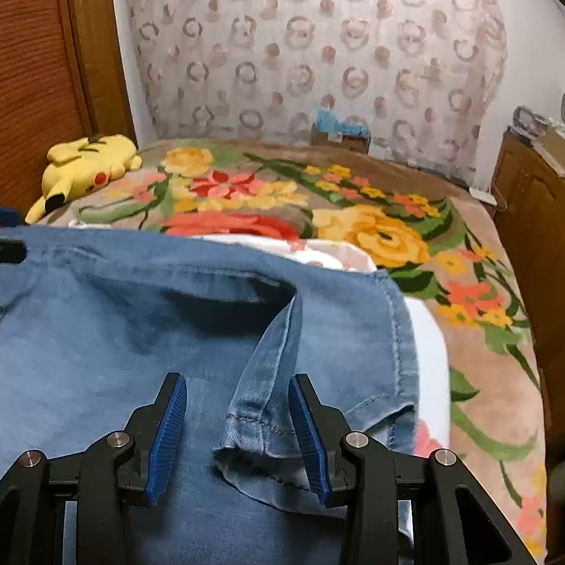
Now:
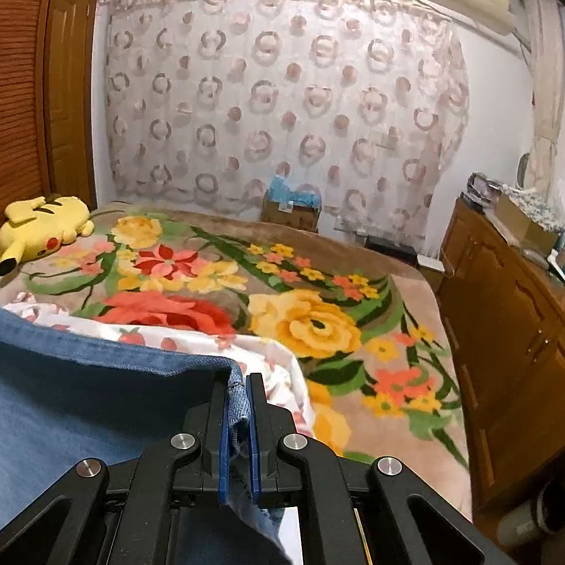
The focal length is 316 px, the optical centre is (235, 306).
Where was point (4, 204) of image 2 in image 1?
[45, 149]
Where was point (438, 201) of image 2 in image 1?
[485, 135]
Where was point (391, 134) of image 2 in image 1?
[433, 65]
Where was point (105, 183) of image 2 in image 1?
[146, 129]
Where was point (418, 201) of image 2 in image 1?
[466, 133]
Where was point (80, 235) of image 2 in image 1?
[128, 169]
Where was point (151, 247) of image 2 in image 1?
[205, 173]
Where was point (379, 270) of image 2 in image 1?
[438, 192]
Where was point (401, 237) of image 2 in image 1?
[452, 168]
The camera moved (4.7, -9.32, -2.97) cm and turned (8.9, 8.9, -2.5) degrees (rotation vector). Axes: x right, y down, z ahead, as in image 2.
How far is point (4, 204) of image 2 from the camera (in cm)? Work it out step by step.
In image 1: (45, 149)
Lens distortion: too large to triangulate
Estimated depth ~ 85.8 cm
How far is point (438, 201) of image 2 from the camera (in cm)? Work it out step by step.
In image 1: (485, 135)
Lens distortion: too large to triangulate
Estimated depth ~ 148.9 cm
